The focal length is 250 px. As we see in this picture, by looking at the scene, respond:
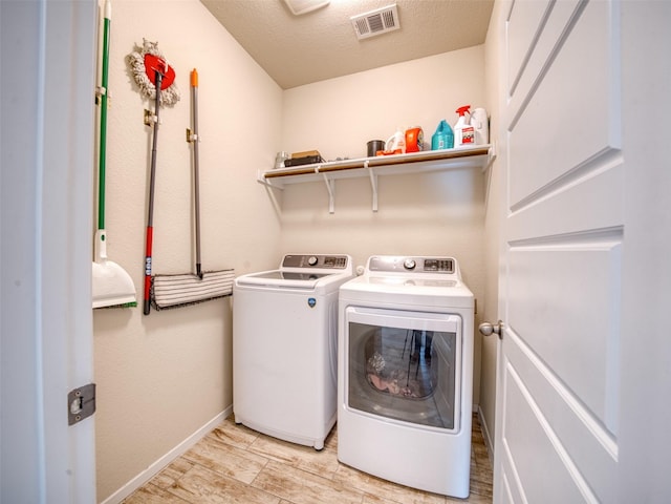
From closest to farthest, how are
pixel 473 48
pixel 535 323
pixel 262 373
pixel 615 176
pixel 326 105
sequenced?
1. pixel 615 176
2. pixel 535 323
3. pixel 262 373
4. pixel 473 48
5. pixel 326 105

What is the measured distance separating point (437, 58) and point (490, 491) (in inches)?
111

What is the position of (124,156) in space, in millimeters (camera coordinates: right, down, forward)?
(-1004, -451, 1188)

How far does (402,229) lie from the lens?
6.75 ft

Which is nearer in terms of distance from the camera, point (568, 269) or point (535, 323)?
point (568, 269)

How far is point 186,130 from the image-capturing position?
150 centimetres

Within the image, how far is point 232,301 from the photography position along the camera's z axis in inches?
72.2

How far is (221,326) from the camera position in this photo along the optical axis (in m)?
1.75

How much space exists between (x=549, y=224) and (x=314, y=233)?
1.89m

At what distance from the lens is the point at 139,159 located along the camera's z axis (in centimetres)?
125

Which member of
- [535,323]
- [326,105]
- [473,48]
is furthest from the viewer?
[326,105]

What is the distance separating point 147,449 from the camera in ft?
4.23

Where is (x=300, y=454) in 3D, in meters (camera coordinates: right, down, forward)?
(-0.21, 1.20, 1.49)

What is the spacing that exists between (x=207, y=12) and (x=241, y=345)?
2185 mm

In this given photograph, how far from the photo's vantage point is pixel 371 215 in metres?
2.14

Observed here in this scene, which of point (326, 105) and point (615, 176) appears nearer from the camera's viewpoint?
point (615, 176)

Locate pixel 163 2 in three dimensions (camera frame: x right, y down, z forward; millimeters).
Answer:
(-932, -1345, 1350)

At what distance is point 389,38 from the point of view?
1.82m

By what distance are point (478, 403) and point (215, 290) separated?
6.71ft

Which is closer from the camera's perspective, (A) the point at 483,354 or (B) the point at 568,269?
(B) the point at 568,269

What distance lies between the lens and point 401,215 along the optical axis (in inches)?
81.0

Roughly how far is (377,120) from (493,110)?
893 millimetres

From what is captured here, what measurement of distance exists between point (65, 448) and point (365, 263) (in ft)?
6.13
